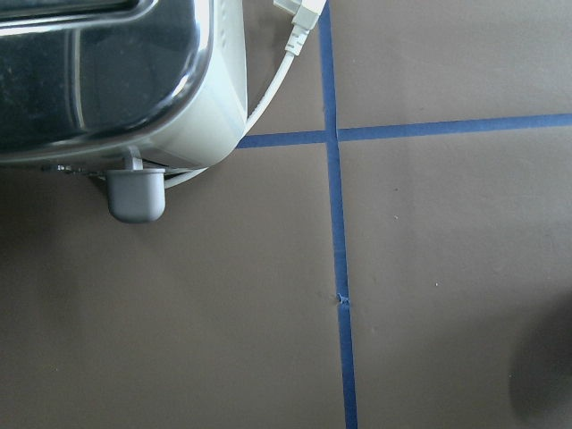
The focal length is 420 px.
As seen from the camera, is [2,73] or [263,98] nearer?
[2,73]

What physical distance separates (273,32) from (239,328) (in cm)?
23.9

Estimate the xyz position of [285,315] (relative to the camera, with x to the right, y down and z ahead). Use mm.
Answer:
(-1, 80, 340)

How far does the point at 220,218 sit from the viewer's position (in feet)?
1.102

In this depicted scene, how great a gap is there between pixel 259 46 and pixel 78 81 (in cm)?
20.7

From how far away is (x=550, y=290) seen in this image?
0.341m

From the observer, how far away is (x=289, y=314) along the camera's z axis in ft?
1.115

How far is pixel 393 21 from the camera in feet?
1.085

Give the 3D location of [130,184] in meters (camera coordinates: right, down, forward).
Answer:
(-0.075, -0.016, 0.199)

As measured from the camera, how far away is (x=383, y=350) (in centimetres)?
34.2

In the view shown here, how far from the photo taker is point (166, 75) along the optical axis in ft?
0.496

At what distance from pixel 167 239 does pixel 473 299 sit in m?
0.254

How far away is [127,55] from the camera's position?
0.488 feet

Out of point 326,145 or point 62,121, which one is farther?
point 326,145

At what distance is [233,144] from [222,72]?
11.1 centimetres

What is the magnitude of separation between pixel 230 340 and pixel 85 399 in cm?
12.9

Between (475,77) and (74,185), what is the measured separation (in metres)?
0.334

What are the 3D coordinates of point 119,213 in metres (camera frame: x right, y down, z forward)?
(-0.081, -0.002, 0.201)

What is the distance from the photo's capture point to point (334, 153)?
335 mm

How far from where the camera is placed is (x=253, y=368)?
1.120 feet

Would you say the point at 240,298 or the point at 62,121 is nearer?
the point at 62,121
